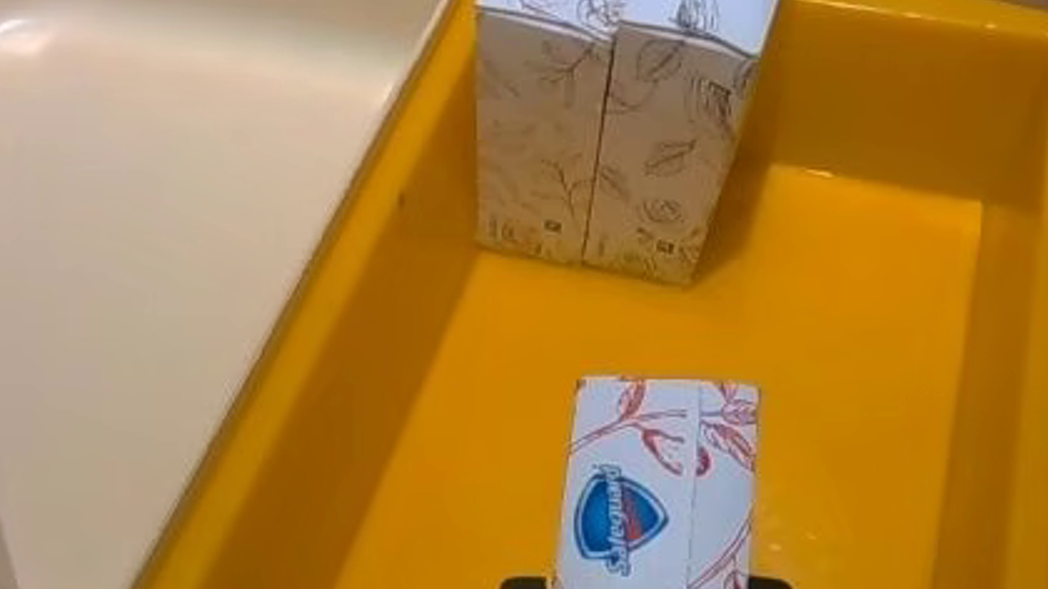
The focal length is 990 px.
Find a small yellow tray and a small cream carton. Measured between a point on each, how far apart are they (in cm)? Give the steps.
Small yellow tray: pixel (894, 245), depth ≈ 32.0 cm
Small cream carton: pixel (550, 6), depth ≈ 23.6 cm
Difference across the image ≈ 11.8 cm
Depth difference = 32.0 - 23.6 = 8.4 cm
Straight-line distance = √(difference across the image² + depth difference²) = √(11.8² + 8.4²) = 14.5 cm
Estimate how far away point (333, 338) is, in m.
0.236
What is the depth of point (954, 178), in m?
0.319
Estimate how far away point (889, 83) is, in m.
0.297
